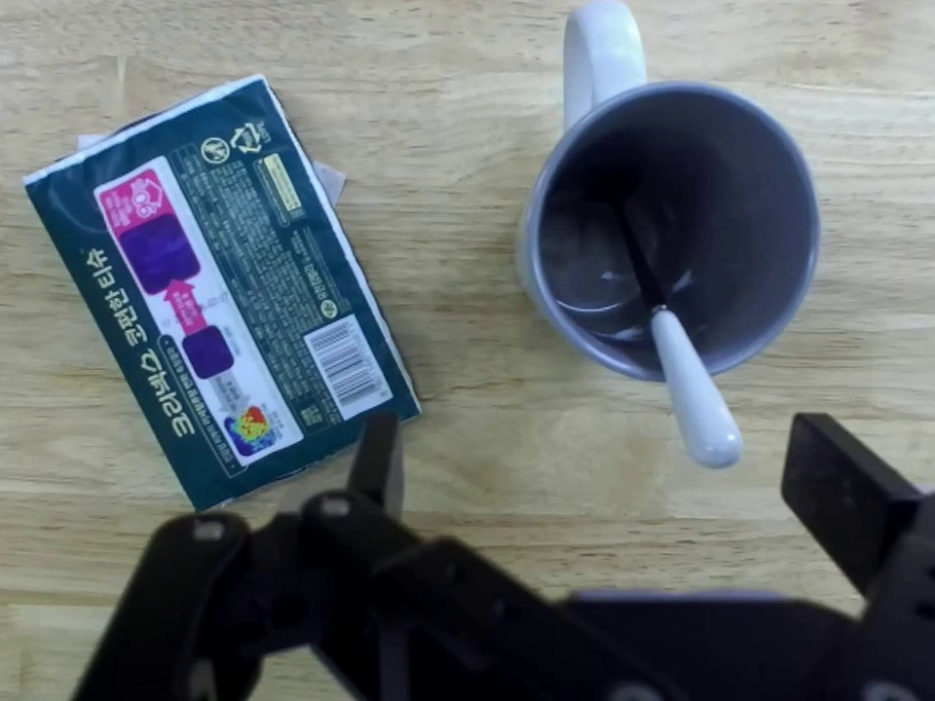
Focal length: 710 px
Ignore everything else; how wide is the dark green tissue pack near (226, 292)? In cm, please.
About 10.9 cm across.
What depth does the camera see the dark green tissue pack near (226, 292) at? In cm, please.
Roughly 29.7 cm from the viewpoint.
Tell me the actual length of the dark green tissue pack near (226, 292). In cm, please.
15.9 cm or so.
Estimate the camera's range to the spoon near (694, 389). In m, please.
The spoon near (694, 389) sits about 0.183 m away.
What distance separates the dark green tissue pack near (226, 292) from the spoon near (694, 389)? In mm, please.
Straight line: 197 mm.
